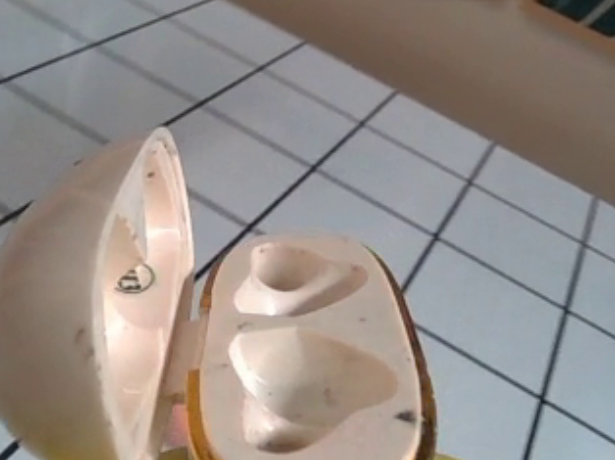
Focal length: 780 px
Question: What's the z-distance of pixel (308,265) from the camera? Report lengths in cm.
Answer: 9.5

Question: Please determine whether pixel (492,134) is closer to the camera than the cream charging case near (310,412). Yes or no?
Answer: No.

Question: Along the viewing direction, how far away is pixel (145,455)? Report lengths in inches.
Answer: 2.8

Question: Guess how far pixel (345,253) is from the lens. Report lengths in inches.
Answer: 3.7

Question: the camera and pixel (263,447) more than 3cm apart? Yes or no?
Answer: Yes.

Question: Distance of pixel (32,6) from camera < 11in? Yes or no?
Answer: No.

